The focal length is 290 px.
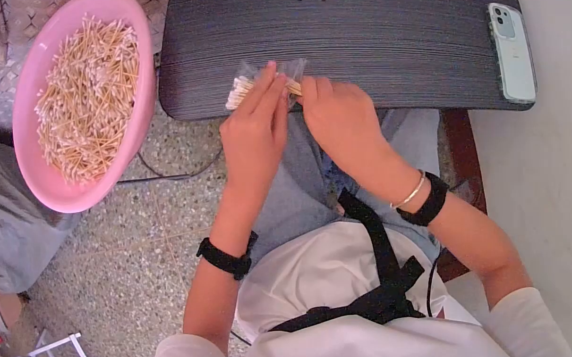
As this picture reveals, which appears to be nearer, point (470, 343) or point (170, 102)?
point (470, 343)

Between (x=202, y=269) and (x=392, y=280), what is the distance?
245mm

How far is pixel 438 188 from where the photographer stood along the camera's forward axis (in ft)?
0.900

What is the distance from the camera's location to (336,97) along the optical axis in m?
0.291

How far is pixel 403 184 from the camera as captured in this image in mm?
273

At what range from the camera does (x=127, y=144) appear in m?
0.326

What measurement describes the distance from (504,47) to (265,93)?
0.361 meters

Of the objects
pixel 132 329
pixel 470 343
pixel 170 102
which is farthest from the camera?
pixel 132 329

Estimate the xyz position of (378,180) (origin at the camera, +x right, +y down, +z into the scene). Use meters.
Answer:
(0.093, 0.002, 0.282)

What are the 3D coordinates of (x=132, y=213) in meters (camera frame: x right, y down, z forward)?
(-0.531, 0.121, 0.885)

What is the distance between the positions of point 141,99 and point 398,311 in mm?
421

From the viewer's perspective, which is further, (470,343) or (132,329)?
(132,329)

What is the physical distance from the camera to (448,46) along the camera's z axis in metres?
0.328

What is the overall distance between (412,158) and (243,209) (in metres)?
0.274

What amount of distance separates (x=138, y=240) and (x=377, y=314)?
33.15 inches

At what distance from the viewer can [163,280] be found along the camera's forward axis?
0.887 m

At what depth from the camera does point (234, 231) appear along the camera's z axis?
321 mm

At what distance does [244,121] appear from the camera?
0.950 ft

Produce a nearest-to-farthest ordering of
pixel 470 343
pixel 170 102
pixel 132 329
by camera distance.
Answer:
pixel 470 343
pixel 170 102
pixel 132 329

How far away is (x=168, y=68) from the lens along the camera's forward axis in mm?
357

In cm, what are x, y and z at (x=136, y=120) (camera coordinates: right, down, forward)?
(-19.0, -6.9, 32.2)

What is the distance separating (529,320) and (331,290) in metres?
0.247
